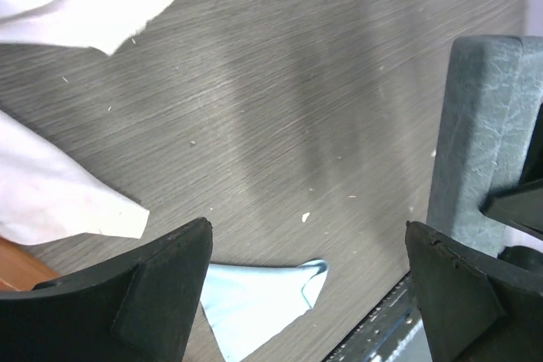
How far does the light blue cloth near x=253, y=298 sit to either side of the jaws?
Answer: 2.0 inches left
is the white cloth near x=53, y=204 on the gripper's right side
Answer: no
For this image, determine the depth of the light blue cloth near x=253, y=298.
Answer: 11.5 inches
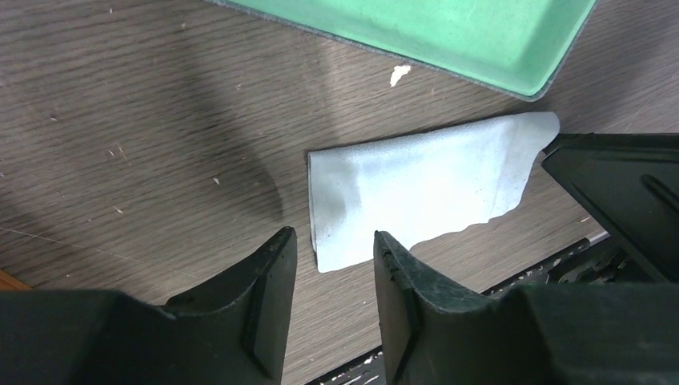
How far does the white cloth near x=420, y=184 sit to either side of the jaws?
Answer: 1.7 inches right
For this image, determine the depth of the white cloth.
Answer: 6.9 inches
